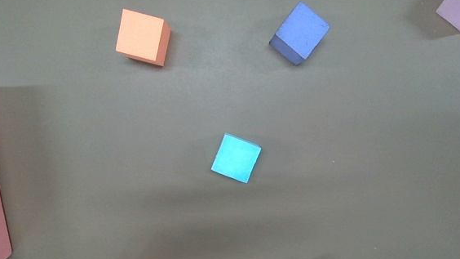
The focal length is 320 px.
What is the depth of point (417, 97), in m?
0.536
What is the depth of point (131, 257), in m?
0.583
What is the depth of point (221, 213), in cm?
57.0
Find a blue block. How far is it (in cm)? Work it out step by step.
Pixel: (236, 156)
Endpoints: (218, 151), (254, 165)
Span in the image = sqrt((254 - 218)**2 + (165 - 151)**2) = 39 px
Physical span ~ 6.0 cm
Distance = focal length * physical span / span in the image = 320 * 6.0 / 39 = 49.2 cm
